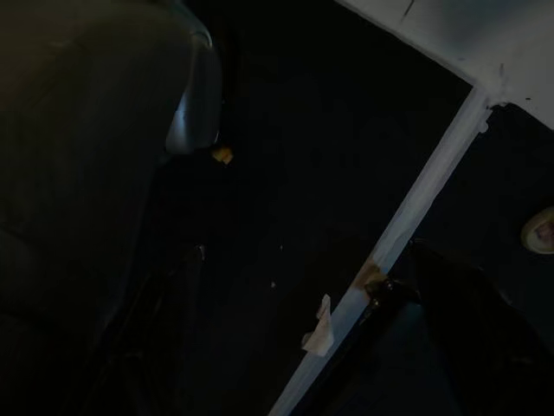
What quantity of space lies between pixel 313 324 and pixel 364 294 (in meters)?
0.11

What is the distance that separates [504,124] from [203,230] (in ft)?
1.71

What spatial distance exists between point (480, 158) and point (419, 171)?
3.87 inches

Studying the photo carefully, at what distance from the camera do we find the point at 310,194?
60.5 centimetres

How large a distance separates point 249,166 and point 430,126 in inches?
11.95

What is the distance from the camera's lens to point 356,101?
572mm

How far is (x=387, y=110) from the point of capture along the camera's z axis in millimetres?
576

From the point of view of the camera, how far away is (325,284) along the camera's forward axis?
0.64 m

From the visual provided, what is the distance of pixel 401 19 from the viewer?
0.53m

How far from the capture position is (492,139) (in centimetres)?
57.4

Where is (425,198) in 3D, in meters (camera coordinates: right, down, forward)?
(0.252, -0.010, 0.596)

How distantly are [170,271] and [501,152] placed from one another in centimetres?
64.1

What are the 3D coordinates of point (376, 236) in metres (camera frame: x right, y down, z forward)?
(0.177, 0.056, 0.620)

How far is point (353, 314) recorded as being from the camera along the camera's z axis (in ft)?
2.14

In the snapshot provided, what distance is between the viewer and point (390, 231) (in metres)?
0.61

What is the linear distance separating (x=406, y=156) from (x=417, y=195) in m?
0.07

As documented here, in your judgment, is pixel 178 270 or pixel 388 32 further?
pixel 388 32

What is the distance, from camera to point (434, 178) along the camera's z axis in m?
0.59

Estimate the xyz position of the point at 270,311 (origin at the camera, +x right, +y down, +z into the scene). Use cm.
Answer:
(-1.0, 19.5, 64.4)

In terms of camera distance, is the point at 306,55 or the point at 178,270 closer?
the point at 178,270
